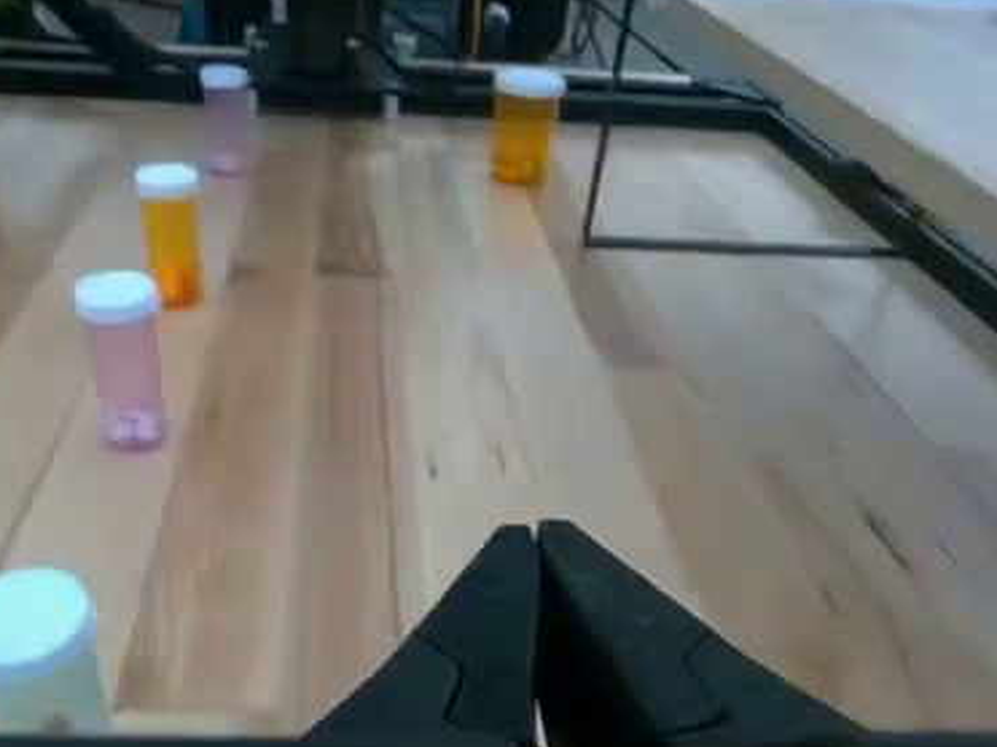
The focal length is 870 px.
Query: Reading the picture as a north-up map, is the pink bottle @ (114, 291) further south than the white cap @ (25, 613)?
Result: No
Query: If a photographer sorted just the small orange bottle @ (167, 181) and the white cap @ (25, 613) into near and far layers, would the small orange bottle @ (167, 181) go in the foreground or the background?
Result: The background
Query: Pulled directly away from the camera, would the white cap @ (25, 613) lead the way ahead of the small orange bottle @ (167, 181)?
Result: No
